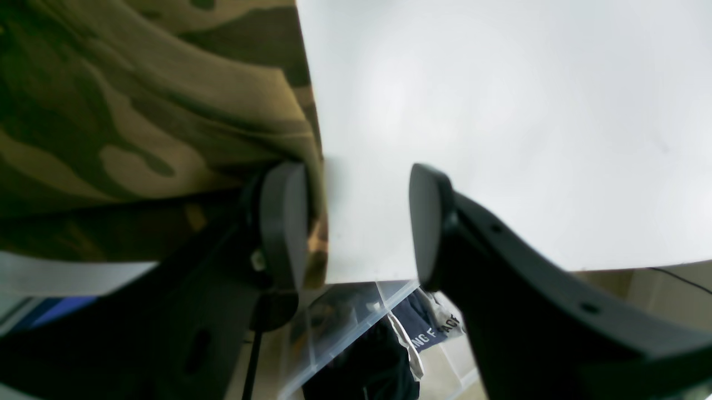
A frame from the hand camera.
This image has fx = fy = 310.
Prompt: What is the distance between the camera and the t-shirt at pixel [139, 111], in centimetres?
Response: 10.9 cm

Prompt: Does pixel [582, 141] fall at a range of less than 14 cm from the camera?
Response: no

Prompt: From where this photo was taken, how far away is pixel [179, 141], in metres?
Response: 0.113 m

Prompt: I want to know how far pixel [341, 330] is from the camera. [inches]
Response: 31.4 in

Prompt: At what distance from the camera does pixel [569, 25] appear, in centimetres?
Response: 15.8 cm

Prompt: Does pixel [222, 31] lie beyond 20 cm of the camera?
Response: no

